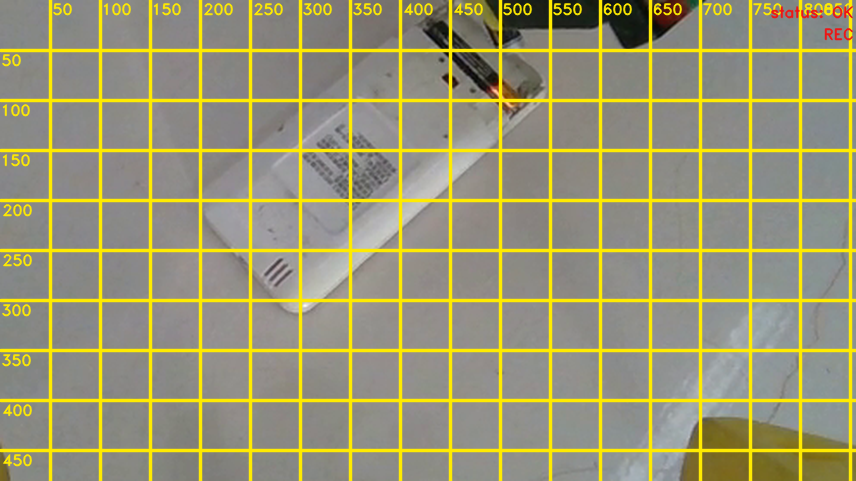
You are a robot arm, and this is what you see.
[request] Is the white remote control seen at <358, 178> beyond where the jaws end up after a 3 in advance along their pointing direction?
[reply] Yes.
